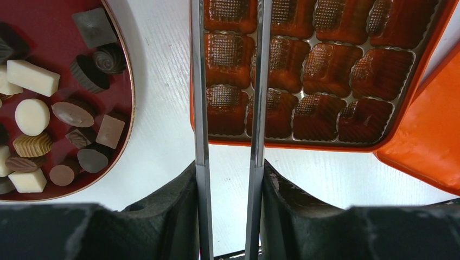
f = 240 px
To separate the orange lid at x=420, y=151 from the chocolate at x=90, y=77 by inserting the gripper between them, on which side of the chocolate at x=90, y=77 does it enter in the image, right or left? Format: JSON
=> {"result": "right"}
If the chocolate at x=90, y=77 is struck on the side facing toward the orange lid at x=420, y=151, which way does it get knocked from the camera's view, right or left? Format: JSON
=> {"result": "left"}
